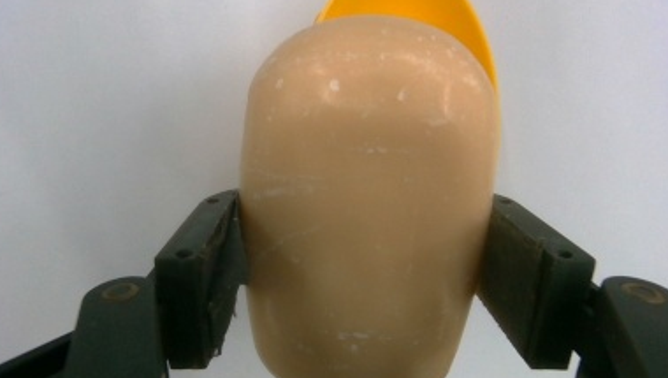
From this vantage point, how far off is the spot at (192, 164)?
Close to 6.9 inches.
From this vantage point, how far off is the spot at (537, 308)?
Close to 2.9 inches.
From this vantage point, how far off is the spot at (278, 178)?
Close to 3.0 inches.
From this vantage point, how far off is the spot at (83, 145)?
Close to 6.5 inches.
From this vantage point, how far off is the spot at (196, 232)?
Close to 2.9 inches.
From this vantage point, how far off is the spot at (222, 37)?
Close to 6.7 inches.
